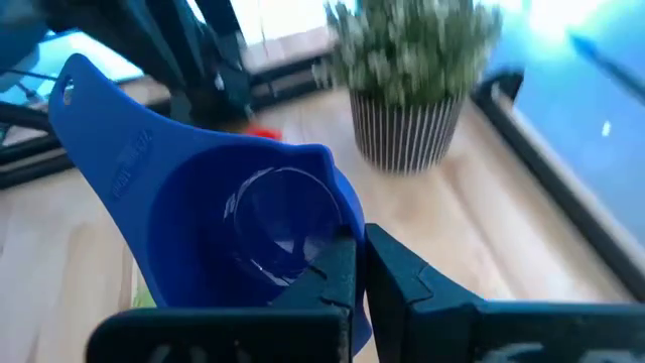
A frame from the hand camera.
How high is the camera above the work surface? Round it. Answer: The camera is 36 cm above the work surface.
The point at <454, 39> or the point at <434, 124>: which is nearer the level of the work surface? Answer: The one that's lower is the point at <434, 124>.
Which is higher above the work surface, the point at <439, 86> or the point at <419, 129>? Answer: Of the point at <439, 86> and the point at <419, 129>, the point at <439, 86> is higher.
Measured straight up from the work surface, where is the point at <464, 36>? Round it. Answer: The point at <464, 36> is 19 cm above the work surface.
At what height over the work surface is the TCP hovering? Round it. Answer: To bring its tips level with the work surface, the hand must descend 26 cm.
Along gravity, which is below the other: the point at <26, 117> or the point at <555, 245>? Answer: The one that's lower is the point at <555, 245>.
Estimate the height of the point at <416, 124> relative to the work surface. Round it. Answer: Relative to the work surface, the height of the point at <416, 124> is 10 cm.
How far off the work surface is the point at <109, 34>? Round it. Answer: The point at <109, 34> is 26 cm above the work surface.
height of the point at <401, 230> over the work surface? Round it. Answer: The point at <401, 230> is 0 cm above the work surface.
